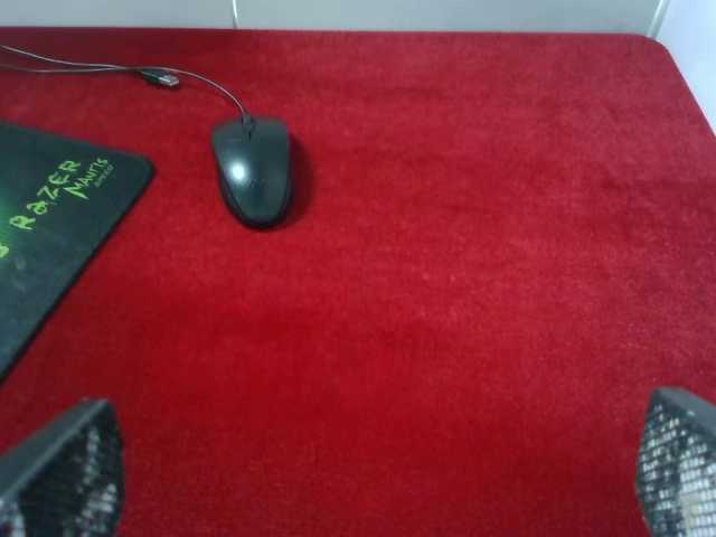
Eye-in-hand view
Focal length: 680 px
> Along the gripper's forward direction, how far do the fingertips have left to the mouse? Reply in plain English.
38.4 cm ahead.
> does the gripper need to shift left to line up with the mouse
(yes/no)
yes
